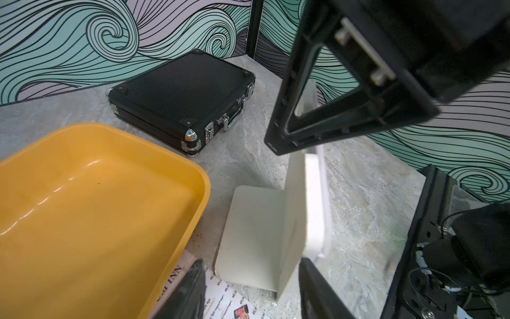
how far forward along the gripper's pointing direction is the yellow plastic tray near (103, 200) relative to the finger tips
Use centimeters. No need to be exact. 16 centimeters
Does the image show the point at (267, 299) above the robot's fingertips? no
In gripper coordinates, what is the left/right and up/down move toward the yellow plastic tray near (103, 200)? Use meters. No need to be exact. 0.23 meters left and 0.09 meters down
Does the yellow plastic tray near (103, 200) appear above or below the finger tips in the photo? above
